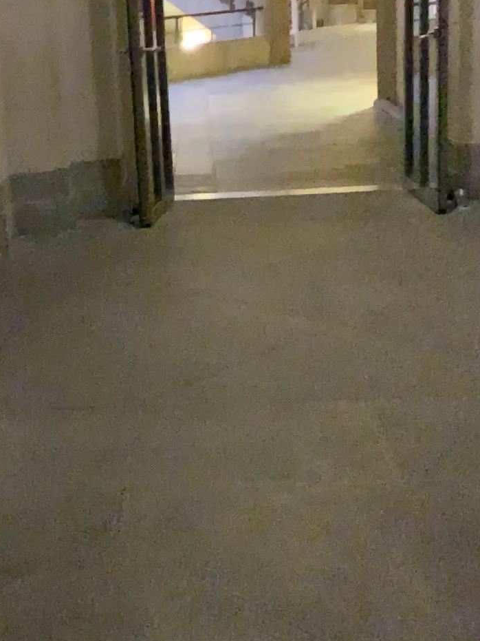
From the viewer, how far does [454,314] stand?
15.1 feet

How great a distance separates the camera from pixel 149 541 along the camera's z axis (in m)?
2.93

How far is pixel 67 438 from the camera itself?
141 inches

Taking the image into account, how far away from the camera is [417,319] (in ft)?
15.0

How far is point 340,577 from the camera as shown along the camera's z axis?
2739mm

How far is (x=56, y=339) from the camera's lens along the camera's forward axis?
14.8ft

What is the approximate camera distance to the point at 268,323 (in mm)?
4611

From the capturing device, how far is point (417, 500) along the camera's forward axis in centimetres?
311

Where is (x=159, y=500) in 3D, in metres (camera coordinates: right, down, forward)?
(-0.23, 0.50, 3.16)

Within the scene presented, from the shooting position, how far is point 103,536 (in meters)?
2.96
